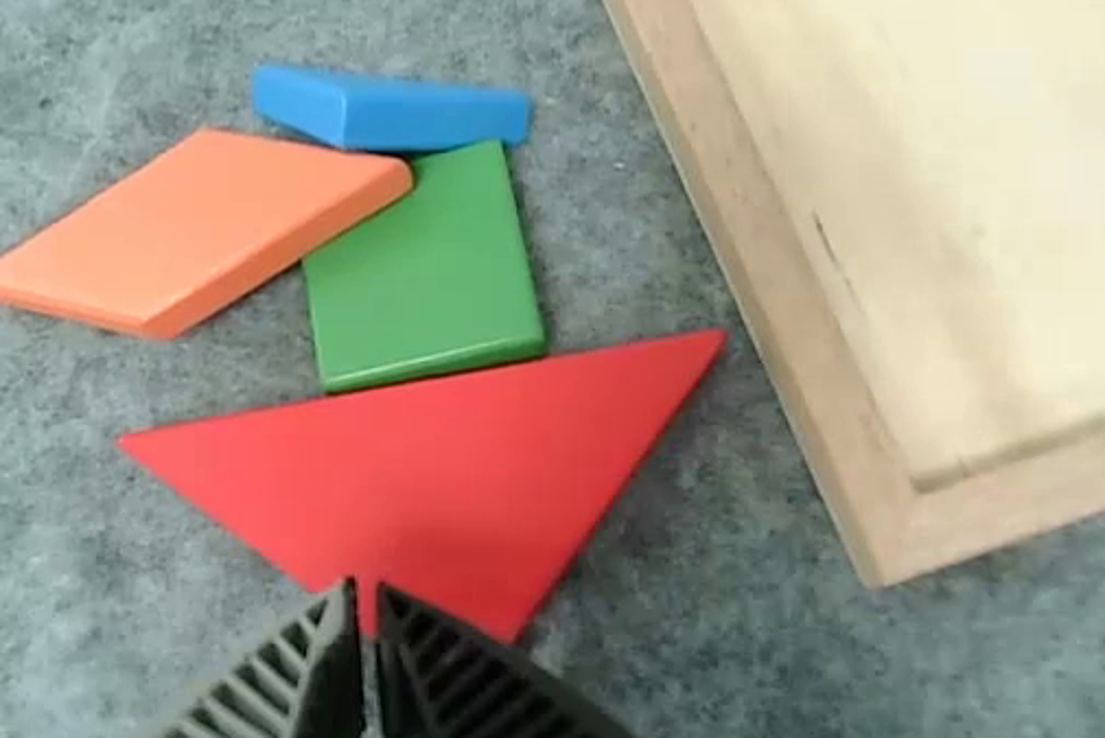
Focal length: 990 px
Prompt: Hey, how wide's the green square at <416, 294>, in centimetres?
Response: approx. 3.6 cm

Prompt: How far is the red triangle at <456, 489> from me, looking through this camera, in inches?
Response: approx. 5.9 in

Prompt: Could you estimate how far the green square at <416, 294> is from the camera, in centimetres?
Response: approx. 16.0 cm

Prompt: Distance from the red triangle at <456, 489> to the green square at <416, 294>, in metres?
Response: approx. 0.034 m

